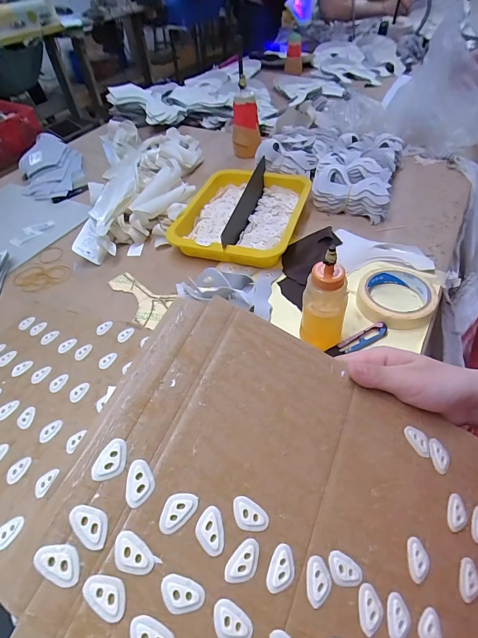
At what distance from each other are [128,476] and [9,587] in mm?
75

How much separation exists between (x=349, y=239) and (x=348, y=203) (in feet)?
0.332

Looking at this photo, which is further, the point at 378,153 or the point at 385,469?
the point at 378,153

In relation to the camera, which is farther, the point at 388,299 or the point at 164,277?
the point at 164,277

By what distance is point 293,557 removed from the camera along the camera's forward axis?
0.225 m

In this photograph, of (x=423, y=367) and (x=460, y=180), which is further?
(x=460, y=180)

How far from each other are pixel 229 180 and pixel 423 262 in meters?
0.388

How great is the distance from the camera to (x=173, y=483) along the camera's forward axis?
22.3 cm

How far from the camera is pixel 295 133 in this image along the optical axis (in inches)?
31.18

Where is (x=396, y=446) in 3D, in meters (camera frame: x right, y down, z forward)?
(0.125, 0.101, 0.276)

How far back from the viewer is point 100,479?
213mm

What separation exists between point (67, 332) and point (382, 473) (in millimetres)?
415

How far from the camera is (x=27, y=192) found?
782 mm

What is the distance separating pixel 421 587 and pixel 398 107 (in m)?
0.860

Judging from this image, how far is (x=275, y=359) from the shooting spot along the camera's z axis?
277 millimetres

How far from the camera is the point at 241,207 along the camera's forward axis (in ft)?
2.091

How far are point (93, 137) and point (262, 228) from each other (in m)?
0.675

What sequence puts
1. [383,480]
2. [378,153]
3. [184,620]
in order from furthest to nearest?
[378,153], [383,480], [184,620]

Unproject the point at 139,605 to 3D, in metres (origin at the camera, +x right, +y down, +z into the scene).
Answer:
(-0.055, 0.159, 0.194)

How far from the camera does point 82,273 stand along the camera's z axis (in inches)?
22.48

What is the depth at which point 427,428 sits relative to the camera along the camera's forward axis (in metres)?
0.290

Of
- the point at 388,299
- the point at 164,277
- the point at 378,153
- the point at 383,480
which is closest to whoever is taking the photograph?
the point at 383,480

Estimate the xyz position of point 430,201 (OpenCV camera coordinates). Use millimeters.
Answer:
(351, -214, 639)
